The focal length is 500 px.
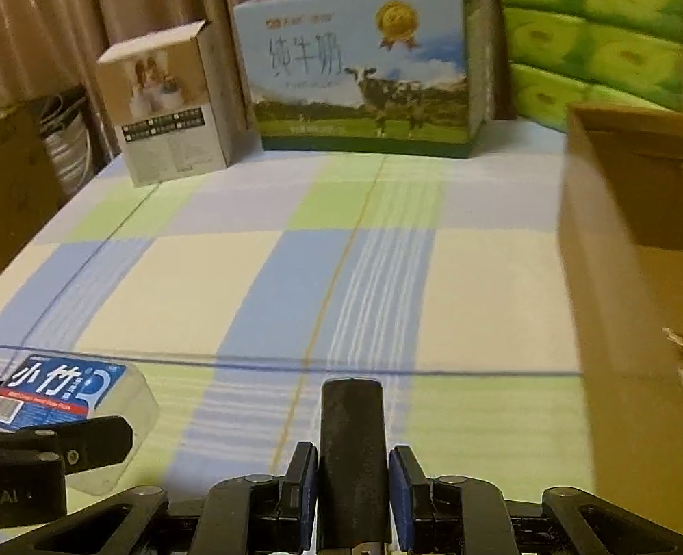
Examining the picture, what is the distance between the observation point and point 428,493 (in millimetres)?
95

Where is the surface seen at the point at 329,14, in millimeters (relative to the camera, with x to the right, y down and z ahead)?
(-14, -292, 515)

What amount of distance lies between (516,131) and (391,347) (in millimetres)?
404

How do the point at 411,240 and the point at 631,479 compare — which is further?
the point at 411,240

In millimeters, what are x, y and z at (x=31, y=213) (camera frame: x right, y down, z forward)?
(-828, -193, 1194)

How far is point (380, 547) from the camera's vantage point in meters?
0.107

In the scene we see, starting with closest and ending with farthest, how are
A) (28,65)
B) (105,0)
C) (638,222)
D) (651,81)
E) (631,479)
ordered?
(631,479) < (638,222) < (651,81) < (105,0) < (28,65)

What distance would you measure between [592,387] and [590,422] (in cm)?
2.1

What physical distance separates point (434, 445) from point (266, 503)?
0.690ft

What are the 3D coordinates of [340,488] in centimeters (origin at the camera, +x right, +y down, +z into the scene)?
(0.0, 4.9, 11.4)

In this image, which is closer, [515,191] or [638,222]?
[638,222]

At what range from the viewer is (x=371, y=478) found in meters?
0.116

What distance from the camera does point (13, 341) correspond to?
422 millimetres

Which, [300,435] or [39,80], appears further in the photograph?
[39,80]

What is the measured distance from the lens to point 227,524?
0.074 metres

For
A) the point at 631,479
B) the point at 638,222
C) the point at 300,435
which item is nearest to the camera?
the point at 631,479

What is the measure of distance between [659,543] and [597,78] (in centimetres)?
58.7

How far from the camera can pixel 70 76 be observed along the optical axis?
1.489 m

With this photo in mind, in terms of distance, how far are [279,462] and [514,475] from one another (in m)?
0.137

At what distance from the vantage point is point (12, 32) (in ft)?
4.697

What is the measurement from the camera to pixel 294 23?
53.6 cm

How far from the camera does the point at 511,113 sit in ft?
2.199

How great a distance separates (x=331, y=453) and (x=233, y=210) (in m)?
0.450
